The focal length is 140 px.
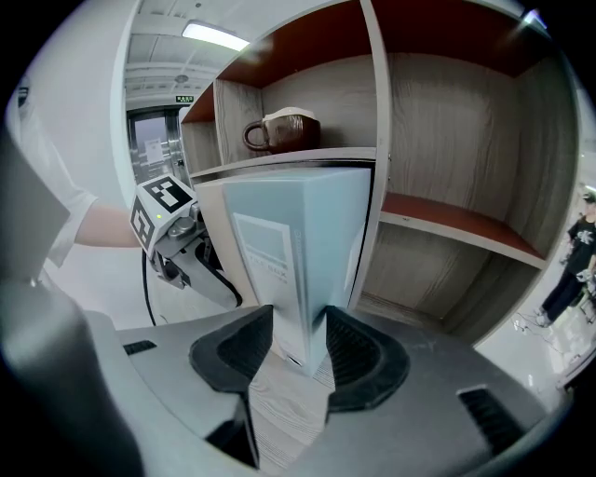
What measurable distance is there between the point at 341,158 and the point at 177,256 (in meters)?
0.221

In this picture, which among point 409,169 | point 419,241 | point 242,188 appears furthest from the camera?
point 419,241

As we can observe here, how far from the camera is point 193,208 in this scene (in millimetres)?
160

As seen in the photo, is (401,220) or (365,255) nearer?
(401,220)

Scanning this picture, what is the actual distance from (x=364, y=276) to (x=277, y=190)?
0.185 metres

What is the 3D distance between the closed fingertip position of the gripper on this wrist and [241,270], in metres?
0.049

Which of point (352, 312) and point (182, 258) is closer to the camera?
point (352, 312)

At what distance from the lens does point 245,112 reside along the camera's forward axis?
0.865 ft

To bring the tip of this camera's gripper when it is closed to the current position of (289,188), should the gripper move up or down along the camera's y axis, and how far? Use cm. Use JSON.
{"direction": "up", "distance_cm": 7.3}

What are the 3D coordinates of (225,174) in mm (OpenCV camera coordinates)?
(-284, -237, 475)

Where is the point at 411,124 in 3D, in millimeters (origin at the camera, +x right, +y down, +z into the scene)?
(182, -185, 156)

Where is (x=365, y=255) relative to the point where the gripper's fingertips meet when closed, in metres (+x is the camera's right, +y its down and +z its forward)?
(0.093, -0.028, 0.068)

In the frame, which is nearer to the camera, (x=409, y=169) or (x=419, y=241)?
(x=409, y=169)

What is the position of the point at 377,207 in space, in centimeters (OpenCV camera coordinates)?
(8.4, -3.2, 14.0)

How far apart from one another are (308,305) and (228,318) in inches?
1.97

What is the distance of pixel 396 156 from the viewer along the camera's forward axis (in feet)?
0.647

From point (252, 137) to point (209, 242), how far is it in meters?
0.293

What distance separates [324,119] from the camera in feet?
0.777

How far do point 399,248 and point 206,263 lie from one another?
0.342 metres

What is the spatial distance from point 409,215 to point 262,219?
150mm

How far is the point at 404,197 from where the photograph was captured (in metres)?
0.207

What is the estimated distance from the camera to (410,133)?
165mm

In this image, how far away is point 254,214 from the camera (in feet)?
0.251

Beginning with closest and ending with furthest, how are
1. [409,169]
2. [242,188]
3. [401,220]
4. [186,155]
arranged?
[242,188], [401,220], [409,169], [186,155]

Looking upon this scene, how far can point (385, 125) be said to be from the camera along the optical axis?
100 millimetres

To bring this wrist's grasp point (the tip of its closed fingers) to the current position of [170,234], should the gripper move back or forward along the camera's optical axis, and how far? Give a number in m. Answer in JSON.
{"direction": "forward", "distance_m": 0.027}

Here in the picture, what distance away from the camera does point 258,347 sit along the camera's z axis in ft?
0.249
